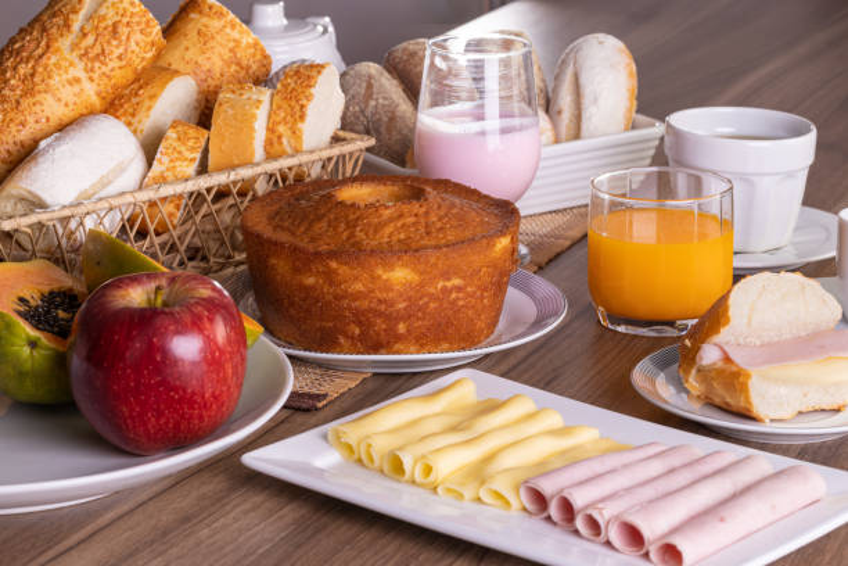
Which object lies further away from the lens, the sliced fruit at (x=128, y=262) or the white serving tray at (x=570, y=164)?
the white serving tray
Determine the distance from the round sponge cake at (x=381, y=262) to the sliced fruit at (x=128, y=262).
131 millimetres
camera distance: the surface at (x=473, y=156) less than the red apple? True or false?
false
Compare the depth of the surface at (x=24, y=440) and the surface at (x=197, y=236). Which is farther?
the surface at (x=197, y=236)
Check whether the distance from the camera to the round sponge cake exceeds 400 millimetres. True or false?
true
Find the depth of the white round plate at (x=510, y=330).
955 millimetres
